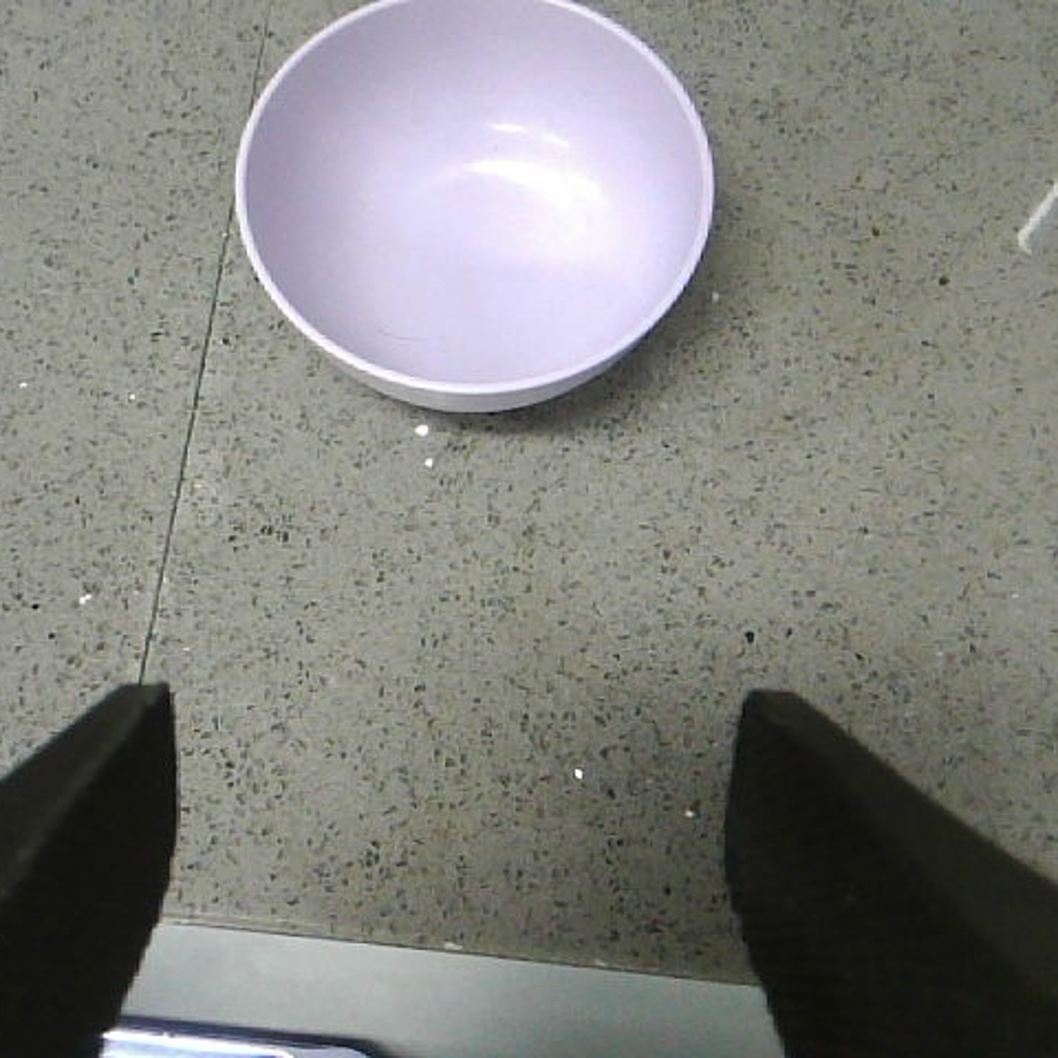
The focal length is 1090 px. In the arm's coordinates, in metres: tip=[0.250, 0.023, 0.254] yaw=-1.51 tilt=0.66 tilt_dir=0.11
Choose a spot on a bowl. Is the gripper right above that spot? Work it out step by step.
Bowl: pixel (474, 177)
Going straight down, the gripper lands at: (468, 798)
Error right in the image: about 0.000 m
Error up in the image: about 0.196 m
Image right, in the arm's axes = (cos(yaw), sin(yaw)) = (cos(-1.51), sin(-1.51)) = (0.061, -0.998)
Image up, in the arm's axes = (-sin(yaw), cos(yaw)) = (0.998, 0.061)
Move = error right * image right + error up * image up = 0.000 * (0.061, -0.998) + 0.196 * (0.998, 0.061) = (0.196, 0.012) m
New position = tip + move = (0.250, 0.023) + (0.196, 0.012) = (0.446, 0.035) m
Distance to move = sqrt(0.196^2 + 0.012^2) = 0.196 m
Lined up (within 0.02 m)? 0.196 >= 0.02, so no
